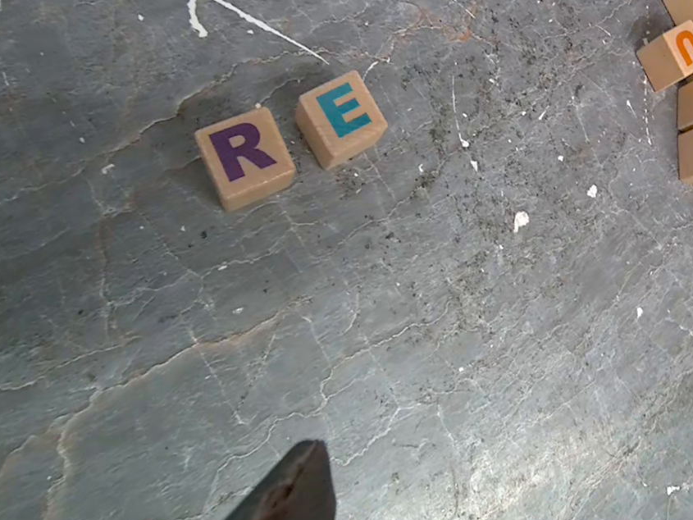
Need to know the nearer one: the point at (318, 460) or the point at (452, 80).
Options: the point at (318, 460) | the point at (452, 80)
the point at (318, 460)
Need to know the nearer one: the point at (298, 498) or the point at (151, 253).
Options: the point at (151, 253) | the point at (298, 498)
the point at (298, 498)
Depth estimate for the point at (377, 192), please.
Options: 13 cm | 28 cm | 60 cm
28 cm
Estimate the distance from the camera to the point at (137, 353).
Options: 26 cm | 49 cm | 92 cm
26 cm
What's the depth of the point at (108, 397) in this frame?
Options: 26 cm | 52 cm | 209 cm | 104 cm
26 cm
